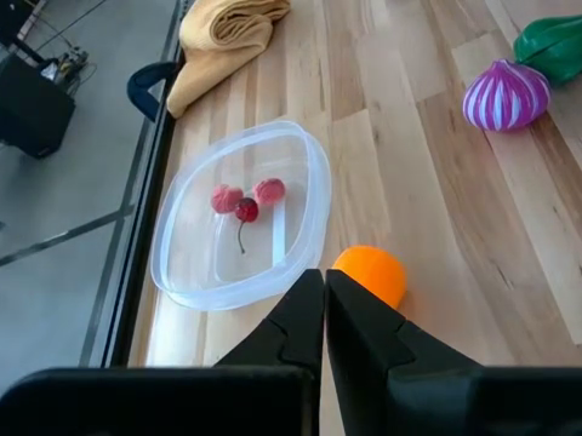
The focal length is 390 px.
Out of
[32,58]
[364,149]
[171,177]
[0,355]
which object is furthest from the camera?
[32,58]

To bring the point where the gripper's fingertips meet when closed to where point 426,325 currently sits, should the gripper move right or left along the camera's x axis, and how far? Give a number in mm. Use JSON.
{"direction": "right", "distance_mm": 78}

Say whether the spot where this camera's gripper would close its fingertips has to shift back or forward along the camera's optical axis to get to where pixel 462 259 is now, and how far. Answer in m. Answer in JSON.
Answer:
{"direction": "forward", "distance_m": 0.155}

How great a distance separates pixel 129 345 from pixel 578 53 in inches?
17.46

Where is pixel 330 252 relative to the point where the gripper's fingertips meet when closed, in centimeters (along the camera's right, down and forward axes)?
(2.1, 0.8, 21.1)

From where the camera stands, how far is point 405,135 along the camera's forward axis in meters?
0.338

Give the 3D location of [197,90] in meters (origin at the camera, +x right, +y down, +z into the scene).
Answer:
(-0.131, -0.178, 0.549)

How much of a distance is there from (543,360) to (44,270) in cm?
266.0

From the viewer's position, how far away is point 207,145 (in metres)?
0.483

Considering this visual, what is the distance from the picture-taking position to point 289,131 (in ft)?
1.362

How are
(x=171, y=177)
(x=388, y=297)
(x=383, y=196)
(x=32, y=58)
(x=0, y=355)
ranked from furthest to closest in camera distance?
(x=32, y=58) → (x=0, y=355) → (x=171, y=177) → (x=383, y=196) → (x=388, y=297)

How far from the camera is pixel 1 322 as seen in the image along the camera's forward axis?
89.67 inches

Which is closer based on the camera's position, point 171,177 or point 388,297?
point 388,297

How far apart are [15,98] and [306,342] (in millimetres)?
3562

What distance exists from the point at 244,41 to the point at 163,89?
0.162 meters

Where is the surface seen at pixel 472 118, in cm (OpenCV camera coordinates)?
(13.5, -7.5, 29.1)

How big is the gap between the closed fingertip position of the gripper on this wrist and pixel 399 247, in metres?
0.196

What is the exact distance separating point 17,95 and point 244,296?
3371 mm

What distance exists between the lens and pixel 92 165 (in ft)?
8.798

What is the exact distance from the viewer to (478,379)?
37 millimetres

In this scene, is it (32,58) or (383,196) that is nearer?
(383,196)

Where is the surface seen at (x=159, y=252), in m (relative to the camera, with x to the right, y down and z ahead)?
(-0.139, 0.037, 0.416)

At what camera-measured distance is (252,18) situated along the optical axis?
0.530 metres

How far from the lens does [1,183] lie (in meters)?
3.312

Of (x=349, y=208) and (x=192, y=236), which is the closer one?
(x=349, y=208)

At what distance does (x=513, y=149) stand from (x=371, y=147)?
113 millimetres

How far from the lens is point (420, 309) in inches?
10.36
